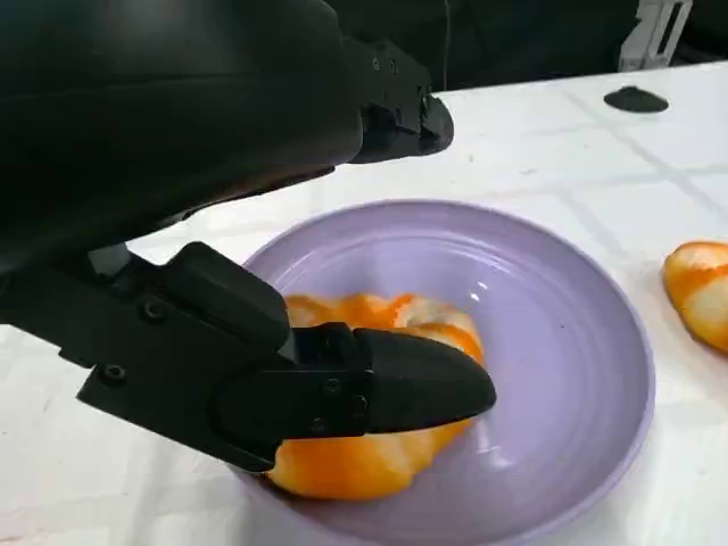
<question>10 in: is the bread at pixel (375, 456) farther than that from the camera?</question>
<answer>No.</answer>
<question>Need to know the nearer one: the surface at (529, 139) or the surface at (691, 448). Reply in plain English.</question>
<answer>Of the surface at (529, 139) and the surface at (691, 448), the camera is closer to the surface at (691, 448).</answer>
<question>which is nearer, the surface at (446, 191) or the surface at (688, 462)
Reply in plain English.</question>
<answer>From the camera's viewpoint, the closer of the surface at (446, 191) and the surface at (688, 462) is the surface at (688, 462).</answer>
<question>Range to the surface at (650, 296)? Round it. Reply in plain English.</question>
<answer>The surface at (650, 296) sits 10 in from the camera.</answer>
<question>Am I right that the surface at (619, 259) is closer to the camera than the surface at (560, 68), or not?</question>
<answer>Yes.</answer>
